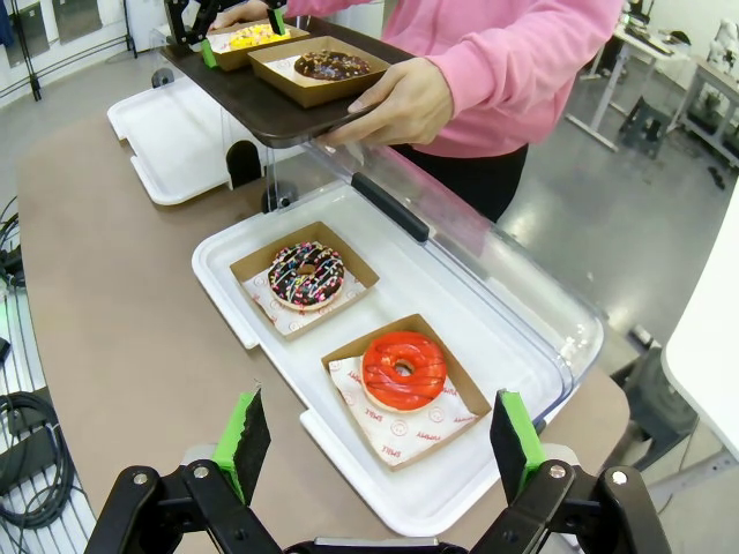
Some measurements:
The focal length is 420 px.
For my lab report, what is the width of the red donut at (409, 351)? -> It's about 3.5 inches across.
Find the depth of the red donut at (409, 351). -> 17.6 inches, roughly.
Determine the distance from the cardboard box at (308, 91) to the chocolate donut at (325, 66). -> Approximately 2.3 inches.
